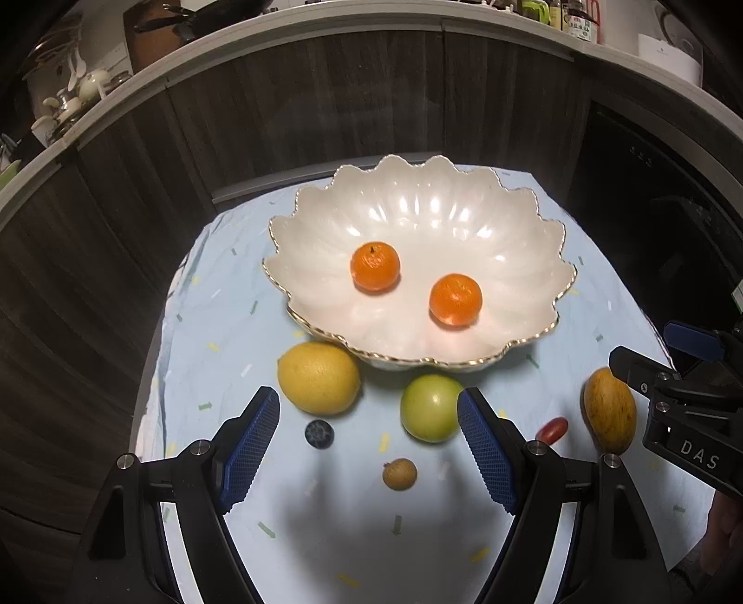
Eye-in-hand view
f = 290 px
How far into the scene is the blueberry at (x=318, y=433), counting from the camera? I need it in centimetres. 19.4 centimetres
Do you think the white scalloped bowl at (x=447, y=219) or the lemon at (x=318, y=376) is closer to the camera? the lemon
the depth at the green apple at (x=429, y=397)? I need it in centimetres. 17.2 centimetres
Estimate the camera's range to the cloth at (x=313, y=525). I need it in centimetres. 16.0 centimetres
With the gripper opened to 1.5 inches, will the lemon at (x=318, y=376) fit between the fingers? no
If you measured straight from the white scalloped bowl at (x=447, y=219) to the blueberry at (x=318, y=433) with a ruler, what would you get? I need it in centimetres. 27.5 centimetres
